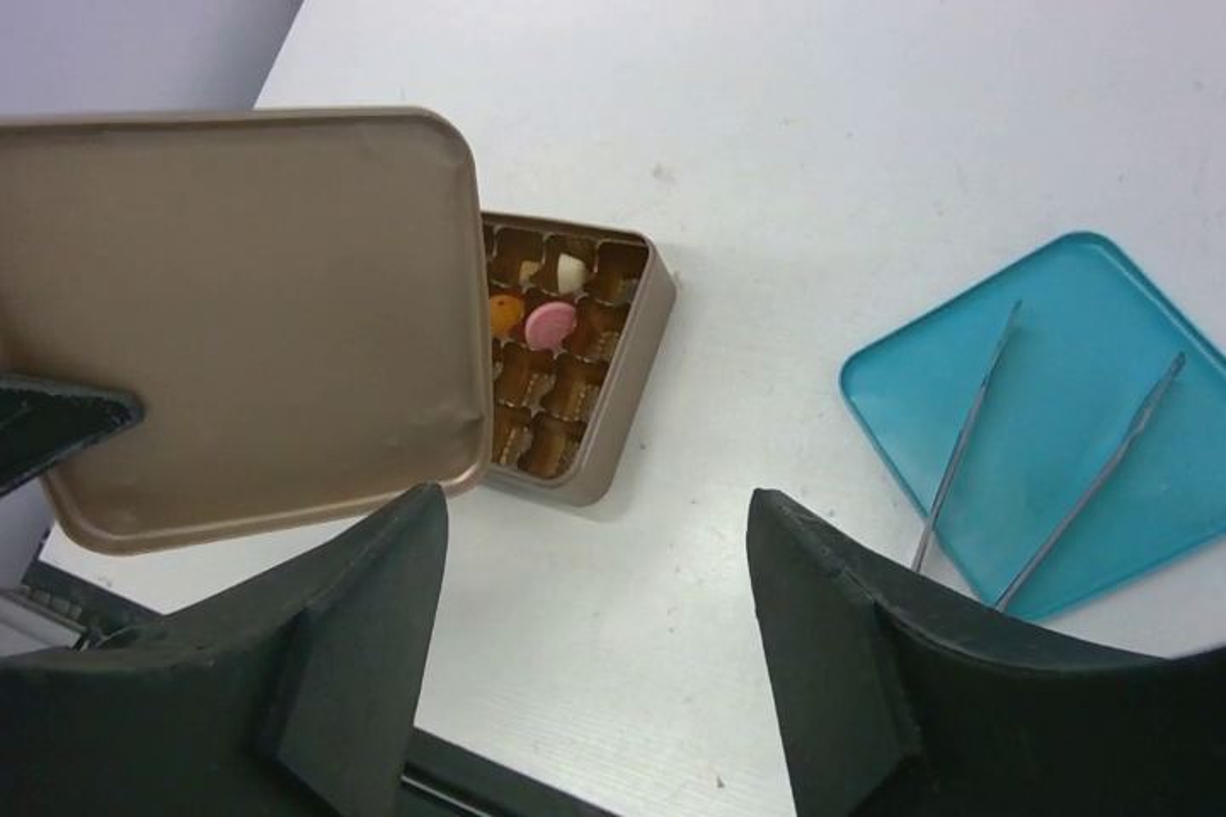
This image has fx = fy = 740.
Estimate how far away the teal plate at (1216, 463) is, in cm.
42.1
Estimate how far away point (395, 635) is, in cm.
11.2
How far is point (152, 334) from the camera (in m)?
0.289
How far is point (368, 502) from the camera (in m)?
0.359
